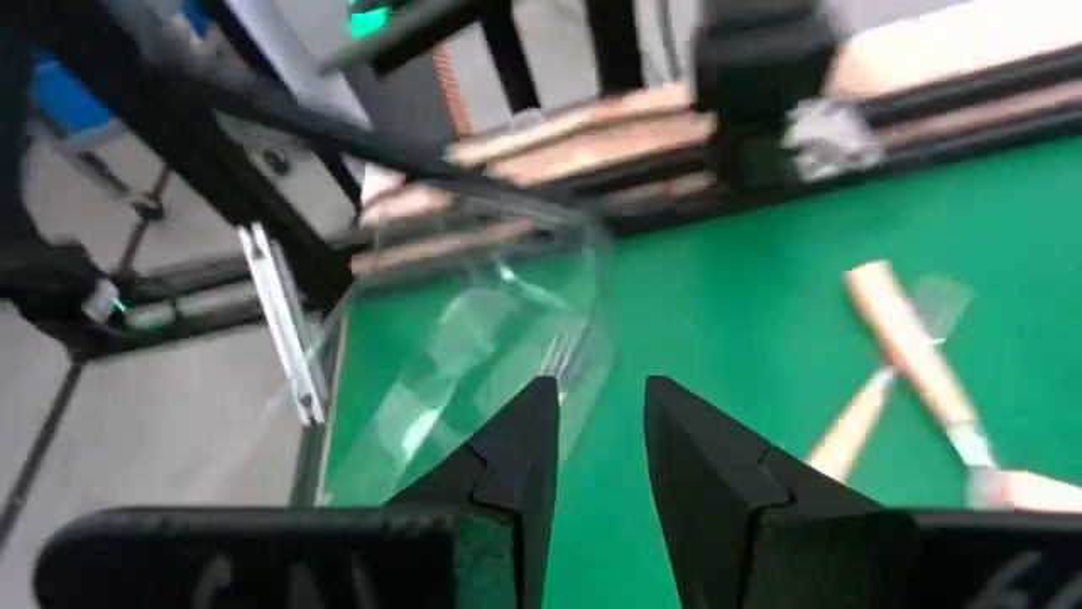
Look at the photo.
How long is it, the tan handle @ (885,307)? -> Probably 111 millimeters.
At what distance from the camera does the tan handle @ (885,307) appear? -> The tan handle @ (885,307) sits about 346 millimeters away.
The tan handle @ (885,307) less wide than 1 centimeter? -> no
